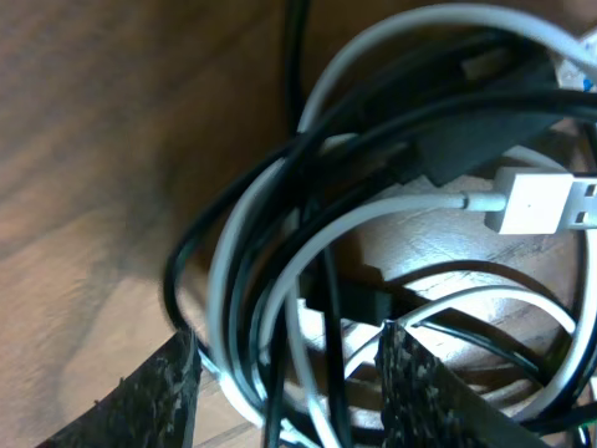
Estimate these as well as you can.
real distance the spot at (376, 259) to the spot at (270, 116) (cm):
5
real distance the spot at (510, 327) to the spot at (569, 162) (cm):
5
real distance the spot at (80, 380) to the spot at (0, 80) (cm):
9
more remote of the spot at (376, 259) and the spot at (80, 380):
spot at (80, 380)
the spot at (270, 116) distance from lens (cm):
10
the spot at (0, 80) depth (from camera) (cm):
10
further back: the spot at (365, 31) or the spot at (510, 327):
spot at (510, 327)
lens-to-spot at (569, 162) distance (cm):
10
